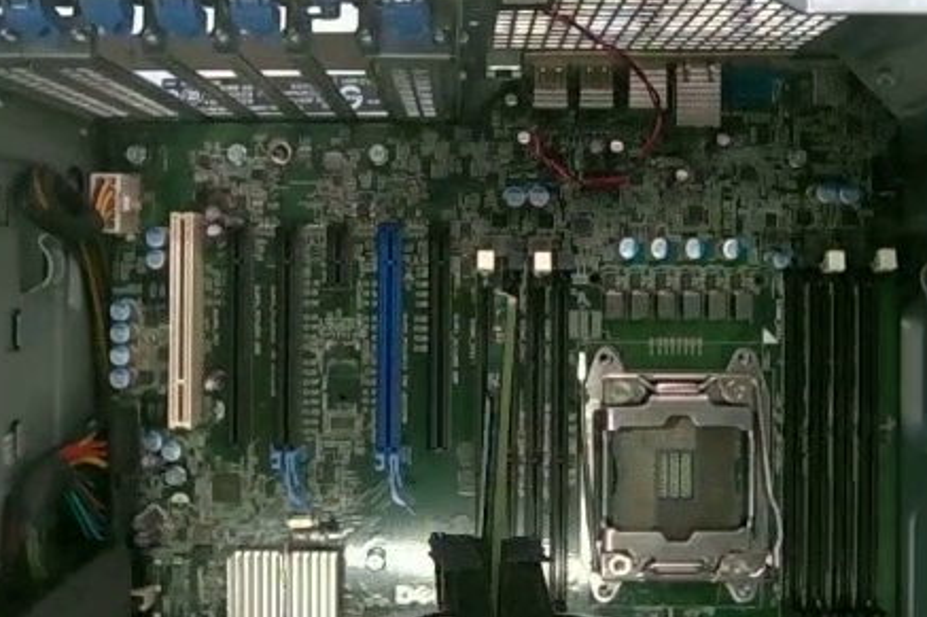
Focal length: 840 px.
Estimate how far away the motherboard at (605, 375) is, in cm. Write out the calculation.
Real span ≈ 31.8 cm
Endpoints: (111, 375), (896, 375)
Span in pixels = 896 − 111 = 785 px
Depth = focal length × real span / span in pixels = 840 × 31.8 / 785 = 34.0 cm
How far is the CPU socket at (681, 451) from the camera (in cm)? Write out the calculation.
Real span ≈ 8.5 cm
Endpoints: (679, 581), (683, 371)
Span in pixels = √((683 − 679)² + (581 − 371)²) = 210 px
Depth = focal length × real span / span in pixels = 840 × 8.5 / 210 = 34.0 cm
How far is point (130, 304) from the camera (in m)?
0.34
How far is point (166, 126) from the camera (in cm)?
34.5
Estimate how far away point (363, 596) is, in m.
0.34
